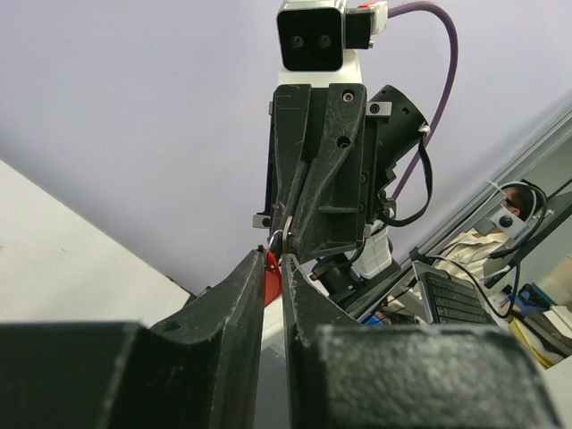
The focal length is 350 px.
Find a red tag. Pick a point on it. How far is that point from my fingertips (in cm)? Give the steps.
Where the fingertips would meet: at (272, 259), depth ≈ 14.9 cm
Red tag: at (273, 270), depth ≈ 15.3 cm
Forward = object depth - fingertip depth = 15.3 - 14.9 = 0.4 cm
Right of the fingertips ≈ 0.0 cm
Down from the fingertips ≈ 0.5 cm
Total distance = sqrt(forward^2 + right^2 + down^2) = sqrt(0.4^2 + 0.0^2 + 0.5^2) = 0.6 cm
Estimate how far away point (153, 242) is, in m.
0.816
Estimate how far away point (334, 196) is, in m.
0.217
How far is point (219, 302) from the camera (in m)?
0.091
